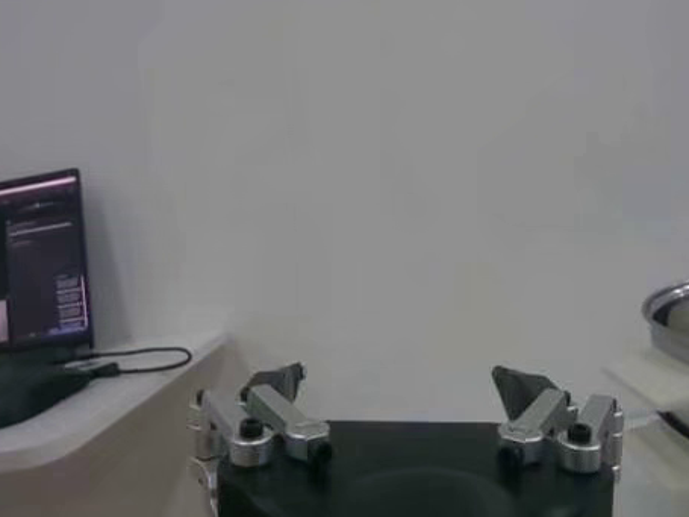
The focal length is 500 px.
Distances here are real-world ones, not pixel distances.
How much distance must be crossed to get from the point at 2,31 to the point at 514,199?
784 mm

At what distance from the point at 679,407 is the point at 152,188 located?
69.1 cm

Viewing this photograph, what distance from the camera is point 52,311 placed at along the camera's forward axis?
73.0 centimetres

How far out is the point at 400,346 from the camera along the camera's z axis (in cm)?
69.9

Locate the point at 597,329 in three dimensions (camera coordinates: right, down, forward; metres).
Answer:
(0.342, 0.096, 0.648)

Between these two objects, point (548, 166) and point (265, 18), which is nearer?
point (548, 166)

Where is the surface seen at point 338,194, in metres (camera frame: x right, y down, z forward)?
(-0.007, -0.088, 0.696)

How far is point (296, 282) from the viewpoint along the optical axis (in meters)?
0.719

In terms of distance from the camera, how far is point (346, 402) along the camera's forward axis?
72.2 cm

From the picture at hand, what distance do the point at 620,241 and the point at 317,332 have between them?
0.432 metres

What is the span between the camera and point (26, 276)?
0.741 meters

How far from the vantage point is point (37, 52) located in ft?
2.491

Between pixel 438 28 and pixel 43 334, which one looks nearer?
pixel 438 28

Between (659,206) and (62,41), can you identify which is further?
(62,41)

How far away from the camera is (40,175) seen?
2.433 feet

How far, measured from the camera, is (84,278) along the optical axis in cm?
72.8

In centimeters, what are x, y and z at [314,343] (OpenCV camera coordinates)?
(-4.2, 12.1, 72.2)

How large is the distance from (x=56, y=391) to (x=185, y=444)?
31.9 cm

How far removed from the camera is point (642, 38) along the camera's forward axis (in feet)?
1.992

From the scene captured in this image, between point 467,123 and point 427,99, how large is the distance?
0.063 meters

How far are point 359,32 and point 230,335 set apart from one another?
464 mm
